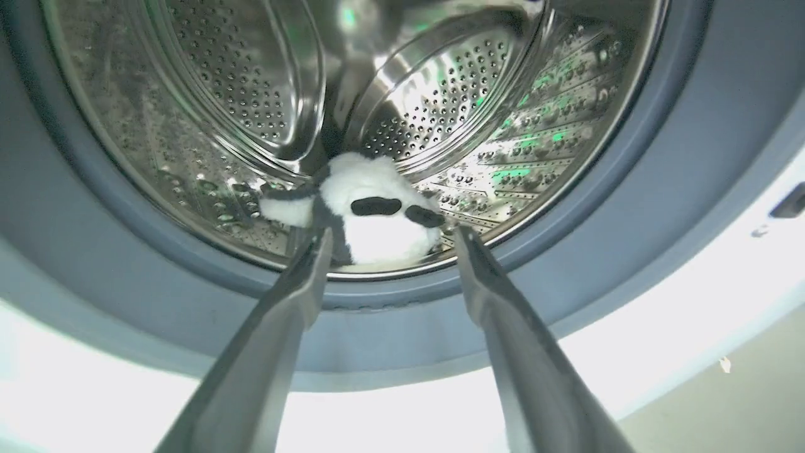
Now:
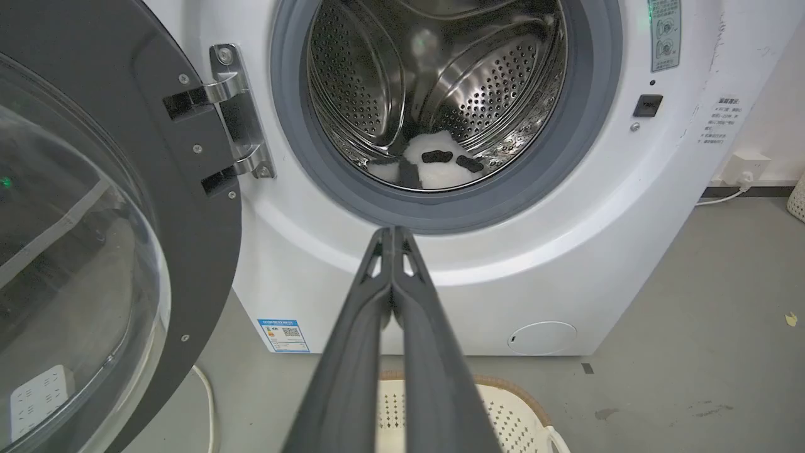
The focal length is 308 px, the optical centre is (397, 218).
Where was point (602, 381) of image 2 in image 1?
out of view
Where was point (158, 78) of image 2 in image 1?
out of view
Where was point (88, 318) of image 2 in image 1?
out of view
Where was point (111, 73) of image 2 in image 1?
out of view
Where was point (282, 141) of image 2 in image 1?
out of view
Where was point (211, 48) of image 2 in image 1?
out of view
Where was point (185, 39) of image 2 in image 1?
out of view
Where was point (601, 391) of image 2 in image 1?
out of view
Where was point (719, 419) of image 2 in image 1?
out of view
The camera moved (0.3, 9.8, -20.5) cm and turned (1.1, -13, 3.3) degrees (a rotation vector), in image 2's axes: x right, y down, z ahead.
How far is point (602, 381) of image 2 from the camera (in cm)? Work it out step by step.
Match in image 1: out of view, so can't triangulate
Depth by eye ≈ 54.5 cm
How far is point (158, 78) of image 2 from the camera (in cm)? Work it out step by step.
Match in image 1: out of view, so can't triangulate
Depth by eye ≈ 22.7 cm
